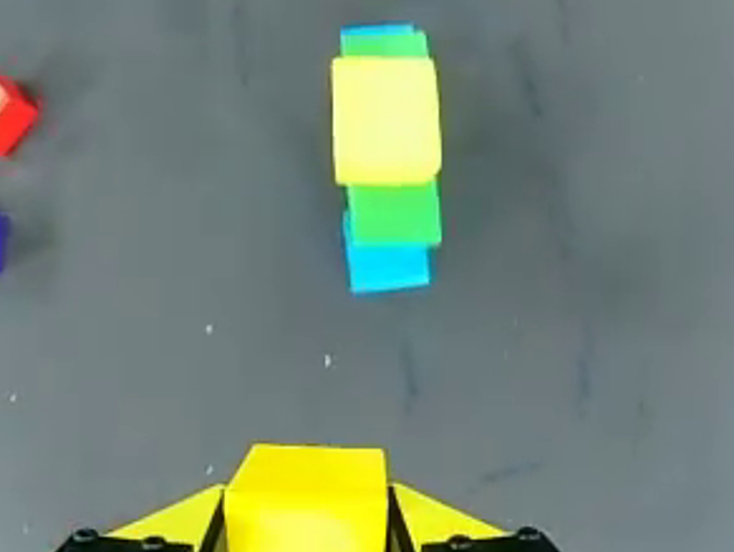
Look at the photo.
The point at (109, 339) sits 0.22 metres from the camera.
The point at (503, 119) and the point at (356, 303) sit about 0.11 metres from each other.
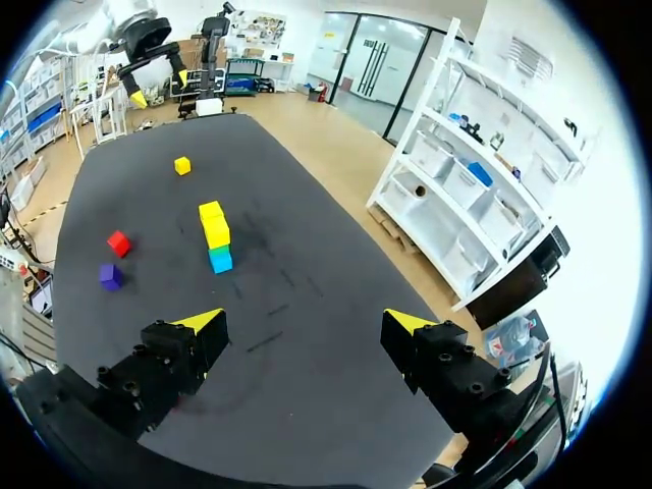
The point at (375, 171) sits 2.24 metres from the camera.
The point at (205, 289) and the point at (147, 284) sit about 0.10 metres from each other.
